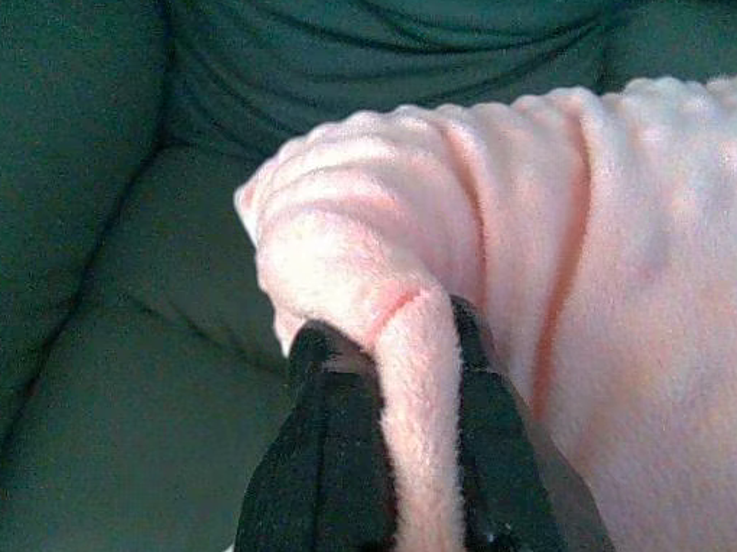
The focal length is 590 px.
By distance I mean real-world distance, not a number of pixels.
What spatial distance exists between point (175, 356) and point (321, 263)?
0.332 metres

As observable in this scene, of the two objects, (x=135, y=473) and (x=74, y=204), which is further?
(x=74, y=204)

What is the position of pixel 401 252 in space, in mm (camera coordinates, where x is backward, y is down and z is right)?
(-89, -4, 5)

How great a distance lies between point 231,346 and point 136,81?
0.258 m

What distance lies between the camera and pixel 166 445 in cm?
34.2

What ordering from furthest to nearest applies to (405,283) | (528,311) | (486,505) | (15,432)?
1. (15,432)
2. (528,311)
3. (405,283)
4. (486,505)

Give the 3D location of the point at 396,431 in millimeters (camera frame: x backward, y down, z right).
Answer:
(-65, 17, 3)

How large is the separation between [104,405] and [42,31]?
29.1 centimetres

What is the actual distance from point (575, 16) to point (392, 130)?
58.4cm

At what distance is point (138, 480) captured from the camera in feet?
1.065

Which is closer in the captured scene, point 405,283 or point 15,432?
point 405,283

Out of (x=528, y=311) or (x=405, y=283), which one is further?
(x=528, y=311)

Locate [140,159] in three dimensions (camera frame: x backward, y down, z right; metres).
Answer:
(-0.512, -0.102, -0.200)

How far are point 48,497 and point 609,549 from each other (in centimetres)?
33.3

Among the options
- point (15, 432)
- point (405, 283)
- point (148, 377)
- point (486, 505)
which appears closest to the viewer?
point (486, 505)

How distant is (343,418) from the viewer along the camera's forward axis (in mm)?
66

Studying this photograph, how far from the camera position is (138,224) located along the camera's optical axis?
47.9 centimetres

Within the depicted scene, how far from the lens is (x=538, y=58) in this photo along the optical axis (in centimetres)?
62.2

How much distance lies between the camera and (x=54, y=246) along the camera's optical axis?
0.370 metres

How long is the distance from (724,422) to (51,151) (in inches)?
16.54

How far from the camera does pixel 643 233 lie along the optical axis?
0.115m

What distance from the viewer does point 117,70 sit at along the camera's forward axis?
19.22 inches

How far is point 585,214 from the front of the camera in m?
0.119
